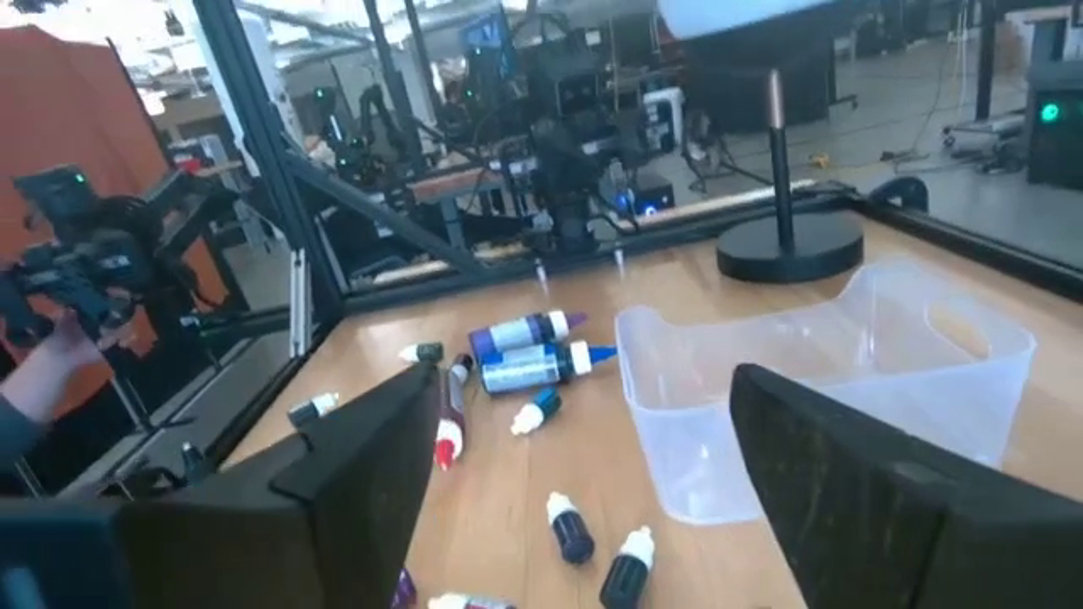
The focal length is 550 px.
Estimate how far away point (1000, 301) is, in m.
0.438
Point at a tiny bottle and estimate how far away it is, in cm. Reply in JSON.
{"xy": [538, 408], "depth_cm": 42.7}
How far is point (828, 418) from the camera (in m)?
0.081
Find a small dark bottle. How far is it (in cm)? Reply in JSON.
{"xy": [566, 521], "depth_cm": 30.7}
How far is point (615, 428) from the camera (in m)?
0.403
